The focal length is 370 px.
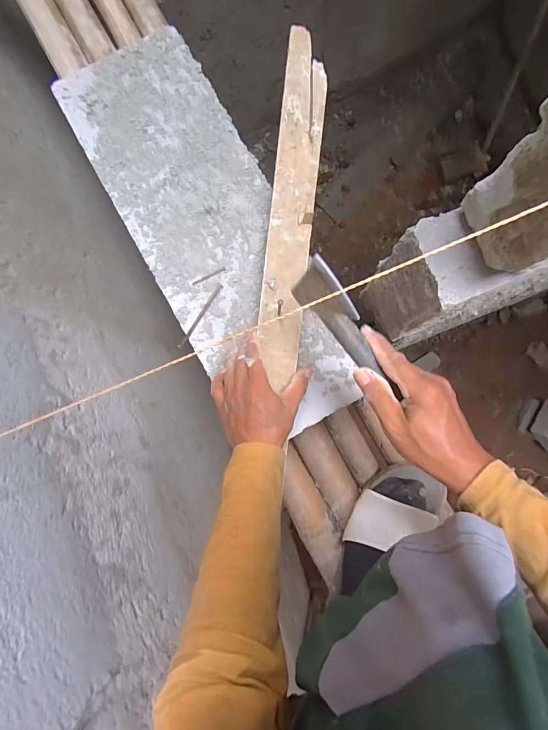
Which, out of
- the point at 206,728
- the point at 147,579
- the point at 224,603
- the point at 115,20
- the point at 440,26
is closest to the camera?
the point at 206,728

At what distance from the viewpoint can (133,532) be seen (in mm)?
773

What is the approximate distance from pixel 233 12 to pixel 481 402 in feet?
7.05

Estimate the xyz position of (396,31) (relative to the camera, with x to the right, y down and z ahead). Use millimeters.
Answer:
(658, -1784, 2002)

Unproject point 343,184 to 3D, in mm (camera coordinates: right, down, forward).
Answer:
(411, -1073, 2231)

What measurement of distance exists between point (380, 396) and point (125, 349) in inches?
34.26

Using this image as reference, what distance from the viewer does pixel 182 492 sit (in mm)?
1088

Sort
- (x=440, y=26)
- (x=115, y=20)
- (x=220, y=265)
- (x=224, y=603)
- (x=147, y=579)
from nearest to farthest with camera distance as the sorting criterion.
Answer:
1. (x=224, y=603)
2. (x=220, y=265)
3. (x=115, y=20)
4. (x=147, y=579)
5. (x=440, y=26)

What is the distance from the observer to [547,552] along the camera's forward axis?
0.894ft

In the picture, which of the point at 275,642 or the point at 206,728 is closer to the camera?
the point at 206,728

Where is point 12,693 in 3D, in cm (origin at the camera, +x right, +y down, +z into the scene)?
(-31.0, 39.1, 44.5)

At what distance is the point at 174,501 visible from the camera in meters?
1.03

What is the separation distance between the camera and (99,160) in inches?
20.40

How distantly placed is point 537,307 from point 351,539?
2.14 m

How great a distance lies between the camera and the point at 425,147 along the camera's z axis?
218.1 cm

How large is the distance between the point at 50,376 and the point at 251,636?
24.06 inches

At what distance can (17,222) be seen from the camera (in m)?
0.79

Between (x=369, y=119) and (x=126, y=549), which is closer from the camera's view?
(x=126, y=549)

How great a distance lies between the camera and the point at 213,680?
291mm

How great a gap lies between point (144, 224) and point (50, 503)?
18.13 inches

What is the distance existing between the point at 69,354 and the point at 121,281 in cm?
40.0

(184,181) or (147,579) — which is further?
(147,579)

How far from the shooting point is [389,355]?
0.33 meters
